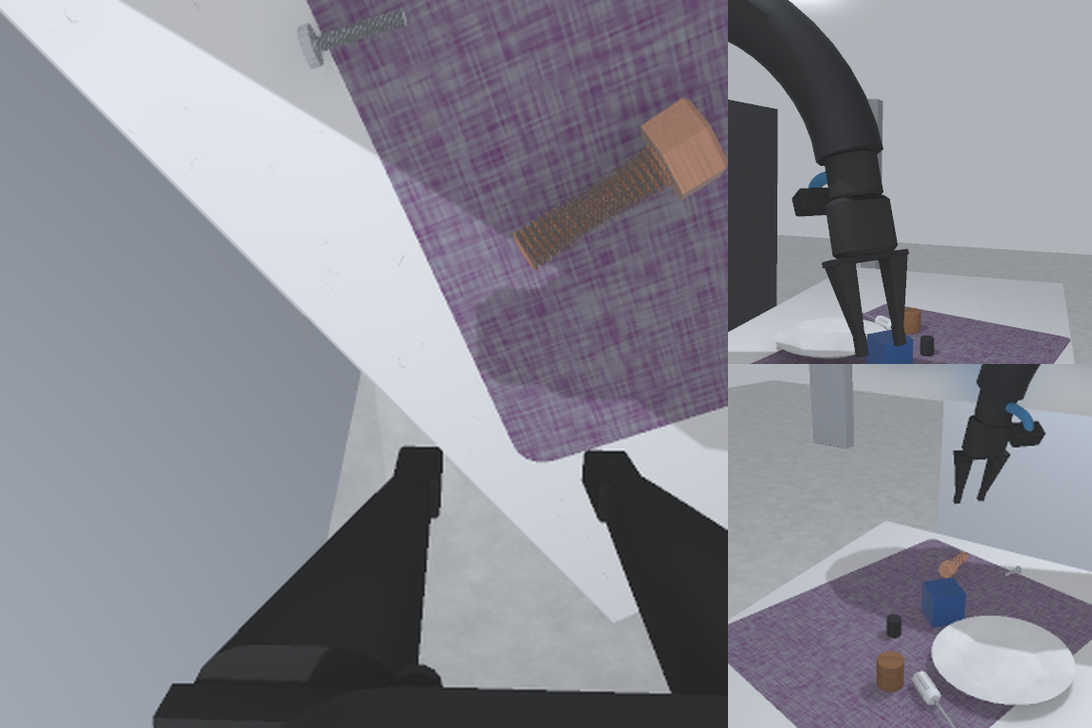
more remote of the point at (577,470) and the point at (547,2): the point at (577,470)
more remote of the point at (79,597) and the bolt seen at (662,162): the point at (79,597)
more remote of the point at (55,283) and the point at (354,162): the point at (55,283)
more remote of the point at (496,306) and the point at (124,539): the point at (124,539)
